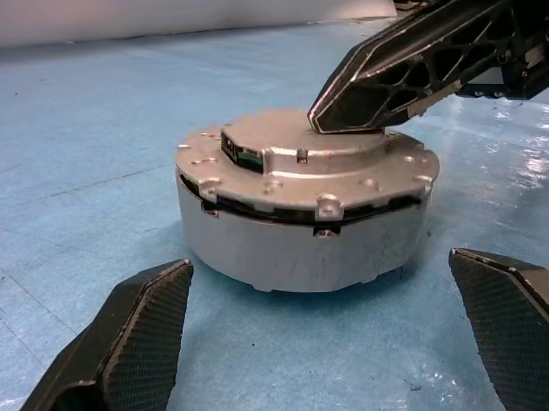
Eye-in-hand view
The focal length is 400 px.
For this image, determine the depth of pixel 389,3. around 108.0 cm
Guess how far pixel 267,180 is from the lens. around 11.4 cm
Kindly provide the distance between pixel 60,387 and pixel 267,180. around 7.2 cm
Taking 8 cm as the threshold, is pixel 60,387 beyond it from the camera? no
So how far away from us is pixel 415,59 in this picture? around 11.5 cm
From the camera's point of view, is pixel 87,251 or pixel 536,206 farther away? pixel 536,206
